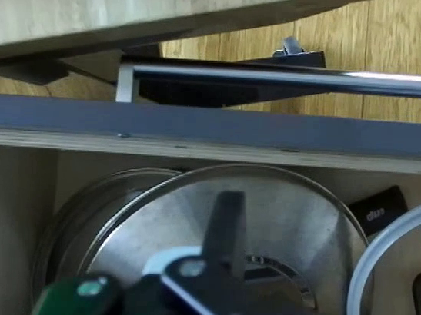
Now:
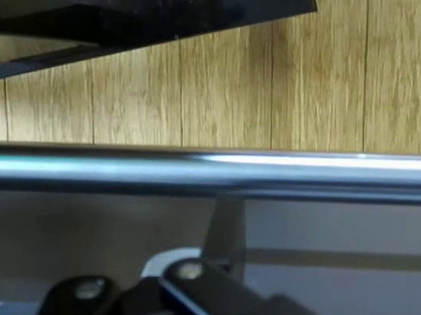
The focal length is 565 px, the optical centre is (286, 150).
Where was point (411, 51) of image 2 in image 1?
hidden
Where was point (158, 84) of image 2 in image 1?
hidden
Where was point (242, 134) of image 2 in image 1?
hidden
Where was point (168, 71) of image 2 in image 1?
hidden
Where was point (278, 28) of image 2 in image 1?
[293, 103]
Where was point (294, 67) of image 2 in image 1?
hidden
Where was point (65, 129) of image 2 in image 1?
hidden
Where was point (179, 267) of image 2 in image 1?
on the gripper
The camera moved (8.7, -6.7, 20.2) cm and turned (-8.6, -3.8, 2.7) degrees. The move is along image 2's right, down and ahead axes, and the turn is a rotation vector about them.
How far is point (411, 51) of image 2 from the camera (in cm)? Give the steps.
In image 1: hidden, so can't triangulate
Estimated depth ~ 80.9 cm
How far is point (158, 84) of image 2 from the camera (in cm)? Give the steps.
In image 1: hidden, so can't triangulate
Estimated depth ~ 84.7 cm
